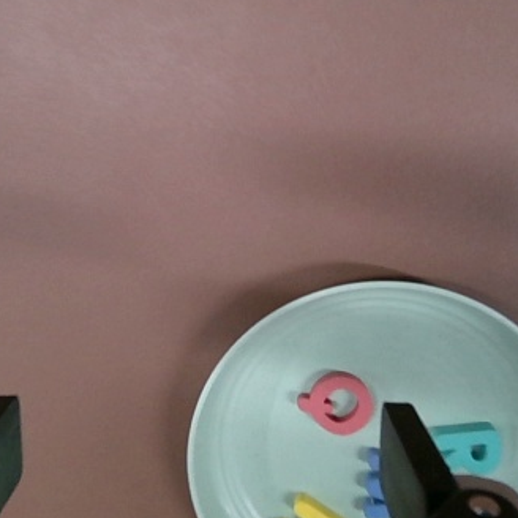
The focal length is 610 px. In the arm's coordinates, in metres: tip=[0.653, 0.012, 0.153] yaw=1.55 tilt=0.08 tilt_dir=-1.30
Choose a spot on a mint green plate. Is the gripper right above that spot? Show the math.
Mint green plate: pixel (427, 345)
Spot straight below the gripper: (246, 281)
Offset right in the image ≈ 0.096 m
Offset up in the image ≈ -0.033 m
Image right, in the arm's axes = (cos(yaw), sin(yaw)) = (cos(1.55), sin(1.55)) = (0.021, 1.000)
Image up, in the arm's axes = (-sin(yaw), cos(yaw)) = (-1.000, 0.021)
Move = offset right * image right + offset up * image up = 0.096 * (0.021, 1.000) + (-0.033) * (-1.000, 0.021) = (0.035, 0.095) m
Goal = tip + move = (0.653, 0.012) + (0.035, 0.095) = (0.688, 0.107) m
Distance to move = sqrt(0.035^2 + 0.095^2) = 0.101 m
Lined up (within 0.02 m)? 0.101 >= 0.02, so no
